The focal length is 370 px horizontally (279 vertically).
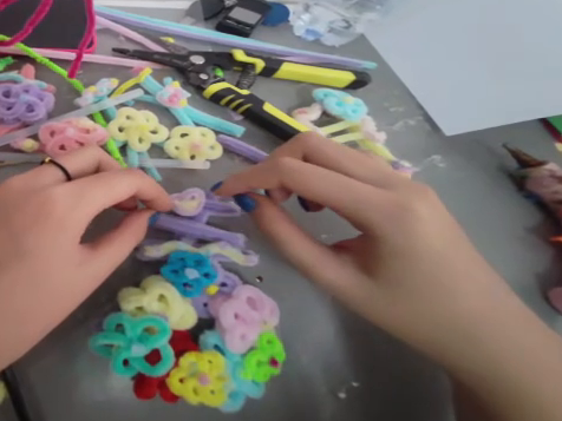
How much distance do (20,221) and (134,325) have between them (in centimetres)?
9.9

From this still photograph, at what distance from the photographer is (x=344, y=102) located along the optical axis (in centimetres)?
30.5

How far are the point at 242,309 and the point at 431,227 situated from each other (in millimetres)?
100

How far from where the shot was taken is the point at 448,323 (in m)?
0.199

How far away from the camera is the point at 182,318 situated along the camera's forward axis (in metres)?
0.207

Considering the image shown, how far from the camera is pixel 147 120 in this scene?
8.99 inches

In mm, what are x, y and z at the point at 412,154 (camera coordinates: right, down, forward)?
(90, -59, 349)

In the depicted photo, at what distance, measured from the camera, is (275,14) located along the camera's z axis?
1.091 feet

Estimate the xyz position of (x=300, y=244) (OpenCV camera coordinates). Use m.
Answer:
(0.006, 0.019, 0.199)

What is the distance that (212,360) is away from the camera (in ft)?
0.700

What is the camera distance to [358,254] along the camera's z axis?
0.652 ft

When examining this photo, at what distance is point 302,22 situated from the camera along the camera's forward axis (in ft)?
1.125

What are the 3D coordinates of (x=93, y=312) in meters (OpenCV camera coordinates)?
(-0.094, 0.077, 0.203)

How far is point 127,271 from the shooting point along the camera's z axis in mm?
217
